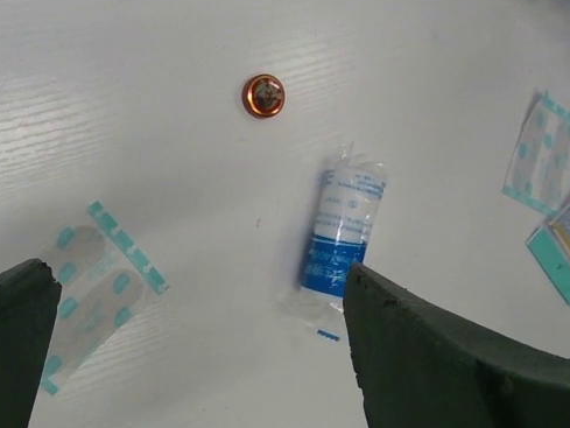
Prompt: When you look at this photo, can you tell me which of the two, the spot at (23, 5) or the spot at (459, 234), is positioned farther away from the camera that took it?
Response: the spot at (459, 234)

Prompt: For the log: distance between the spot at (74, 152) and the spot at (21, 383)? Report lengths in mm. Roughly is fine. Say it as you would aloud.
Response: one hundred sixty-six millimetres

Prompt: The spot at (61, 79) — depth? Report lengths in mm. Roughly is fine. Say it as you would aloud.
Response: two hundred fifty-one millimetres

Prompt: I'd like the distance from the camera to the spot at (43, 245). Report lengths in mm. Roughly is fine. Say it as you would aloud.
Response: two hundred fifty millimetres

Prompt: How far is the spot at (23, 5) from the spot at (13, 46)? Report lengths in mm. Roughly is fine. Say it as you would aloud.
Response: twenty-two millimetres

